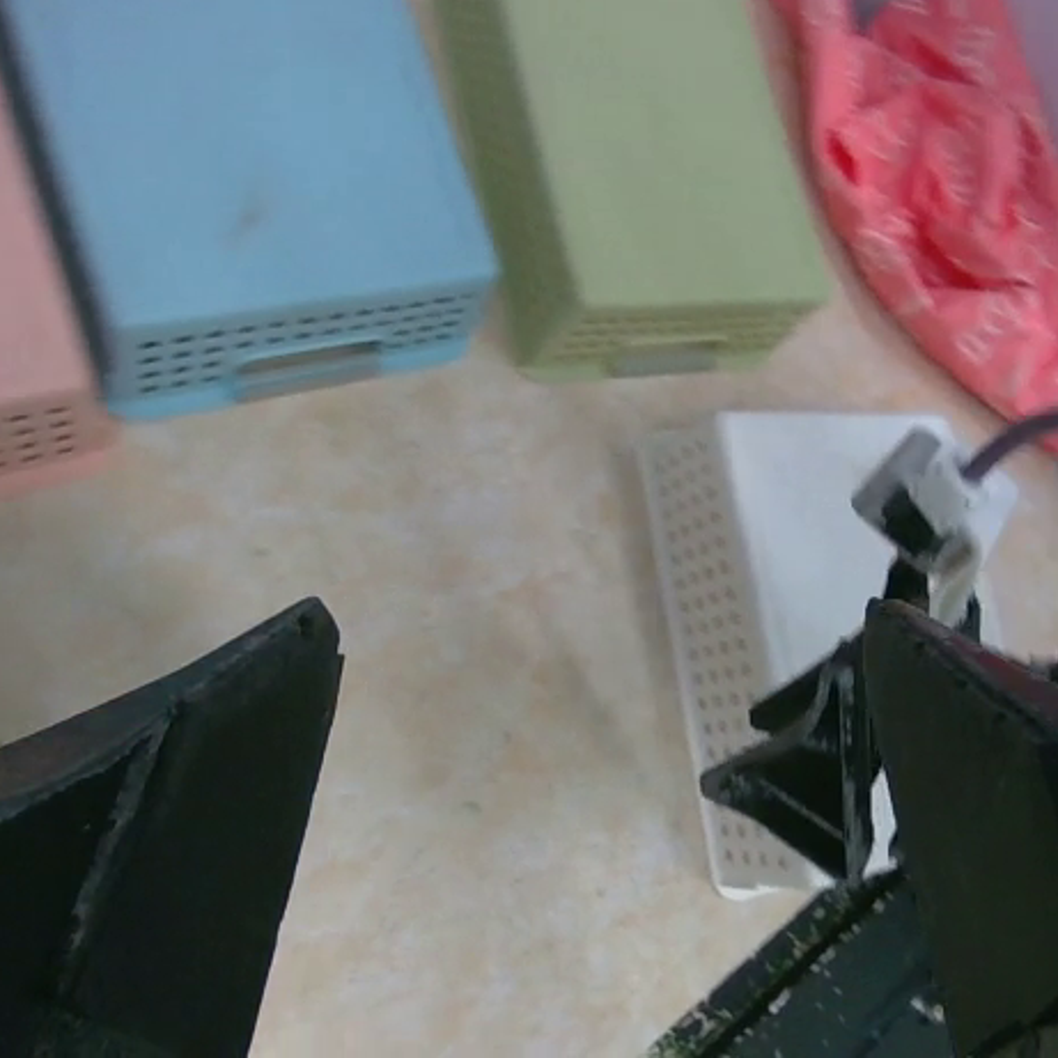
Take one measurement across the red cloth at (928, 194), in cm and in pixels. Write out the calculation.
True size: about 19.8 cm
Endpoints: (838, 234), (1053, 140)
Size in pixels = sqrt((1053 - 838)^2 + (234 - 140)^2) = 235 px
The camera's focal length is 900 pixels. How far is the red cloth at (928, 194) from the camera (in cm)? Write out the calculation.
Depth = focal length * true size / size in pixels = 900 * 19.8 / 235 = 75.8 cm
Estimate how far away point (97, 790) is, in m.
0.080
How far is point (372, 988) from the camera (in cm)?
43.6
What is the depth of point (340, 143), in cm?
45.0
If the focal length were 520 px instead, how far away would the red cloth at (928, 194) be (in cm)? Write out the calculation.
Depth = focal length * true size / size in pixels = 520 * 19.8 / 235 = 43.8 cm
